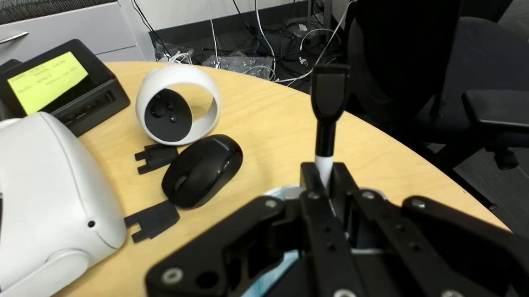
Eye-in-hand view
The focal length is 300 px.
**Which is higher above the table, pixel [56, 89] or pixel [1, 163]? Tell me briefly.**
Pixel [1, 163] is higher.

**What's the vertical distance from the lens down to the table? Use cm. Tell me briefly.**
The camera is at 30.3 centimetres.

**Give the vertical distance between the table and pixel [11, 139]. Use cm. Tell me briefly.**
Its height is 8.6 centimetres.

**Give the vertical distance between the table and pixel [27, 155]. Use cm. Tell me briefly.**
Its height is 8.8 centimetres.

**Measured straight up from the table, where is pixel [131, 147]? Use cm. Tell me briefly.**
It's 0.0 centimetres up.

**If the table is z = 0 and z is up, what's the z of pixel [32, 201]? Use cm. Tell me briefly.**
It's 8.7 centimetres up.

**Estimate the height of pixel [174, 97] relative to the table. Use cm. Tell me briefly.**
It's 3.4 centimetres up.

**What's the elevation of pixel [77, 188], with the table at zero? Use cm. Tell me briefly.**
Its height is 8.5 centimetres.

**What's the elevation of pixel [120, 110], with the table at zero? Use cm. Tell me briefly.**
It's 0.0 centimetres up.

